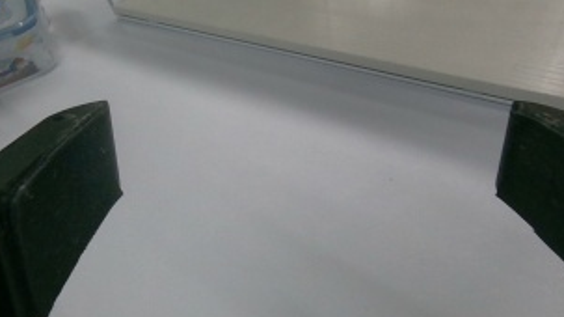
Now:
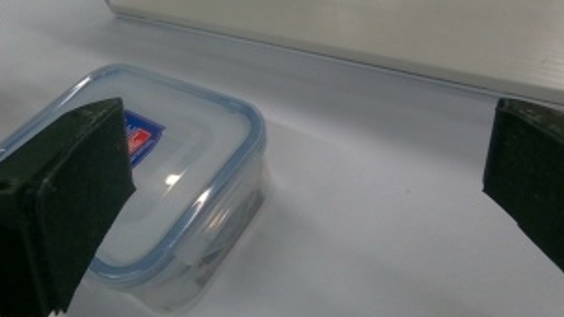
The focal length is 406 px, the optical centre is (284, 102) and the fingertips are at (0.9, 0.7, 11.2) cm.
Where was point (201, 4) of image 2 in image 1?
[202, 8]
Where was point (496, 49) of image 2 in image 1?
[474, 54]
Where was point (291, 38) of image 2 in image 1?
[285, 41]
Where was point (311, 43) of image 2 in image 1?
[305, 46]
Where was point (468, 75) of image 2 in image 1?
[448, 77]
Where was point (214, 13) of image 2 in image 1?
[214, 17]
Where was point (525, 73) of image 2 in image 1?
[500, 76]
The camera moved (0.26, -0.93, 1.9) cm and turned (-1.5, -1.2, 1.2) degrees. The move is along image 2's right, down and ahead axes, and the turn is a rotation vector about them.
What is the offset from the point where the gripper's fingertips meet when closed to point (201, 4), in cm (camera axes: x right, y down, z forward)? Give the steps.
Match in image 1: (202, 8)
Lens distortion: small
With the camera's turn undone = (202, 8) rotated by (1.5, 1.2, -1.2) degrees = (208, -1)
Disparity in x = 208 - 201 = 7 px, too small to triangulate
Estimated depth ≈ 34.7 cm
Right of the camera = (x - centre x) · depth / focal length = (201 - 284) · 34.7 / 406 = -7.1 cm
Down from the camera = (y - centre y) · depth / focal length = (4 - 102) · 34.7 / 406 = -8.4 cm
From the fingertips = (right, down, depth) - fingertips = (-7.1, -8.4, 34.7) - (0.9, 0.7, 11.2) = (-8.0, -9.1, 23.5) cm
Between the fingers? no
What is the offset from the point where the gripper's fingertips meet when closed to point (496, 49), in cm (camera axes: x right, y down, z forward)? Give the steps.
Match in image 1: (474, 54)
Lens distortion: small, but the parallax is too slight for a reliable depth
Estimated depth ≈ 23.2 cm
Right of the camera = (x - centre x) · depth / focal length = (496 - 284) · 23.2 / 406 = 12.1 cm
Down from the camera = (y - centre y) · depth / focal length = (49 - 102) · 23.2 / 406 = -3.0 cm
From the fingertips = (right, down, depth) - fingertips = (12.1, -3.0, 23.2) - (0.9, 0.7, 11.2) = (11.2, -3.7, 12.0) cm
Between the fingers? no
